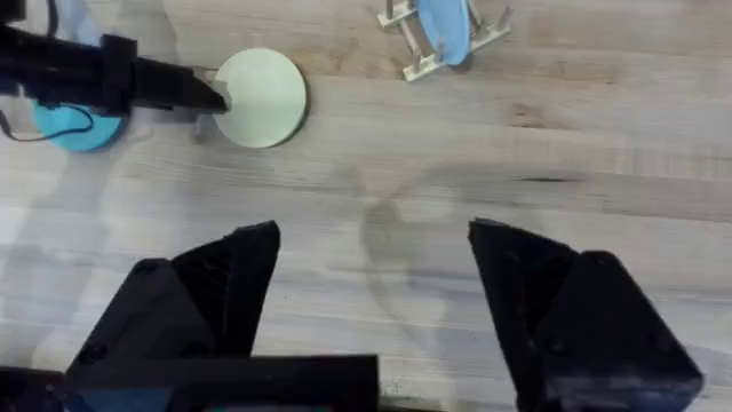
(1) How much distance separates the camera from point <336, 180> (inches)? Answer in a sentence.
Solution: Point <336, 180> sits about 19.3 inches away.
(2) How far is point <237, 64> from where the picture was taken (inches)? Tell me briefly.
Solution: 19.4 inches.
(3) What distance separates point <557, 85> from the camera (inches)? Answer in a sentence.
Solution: I'd estimate 18.7 inches.
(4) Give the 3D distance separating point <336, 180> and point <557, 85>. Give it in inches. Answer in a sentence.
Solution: That's roughly 10.8 inches.
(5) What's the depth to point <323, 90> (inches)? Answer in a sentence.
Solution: I'd say 19.2 inches.
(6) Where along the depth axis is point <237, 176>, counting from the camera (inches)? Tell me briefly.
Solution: 19.5 inches or so.
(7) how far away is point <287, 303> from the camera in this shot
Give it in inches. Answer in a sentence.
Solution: The camera is 19.5 inches from point <287, 303>.
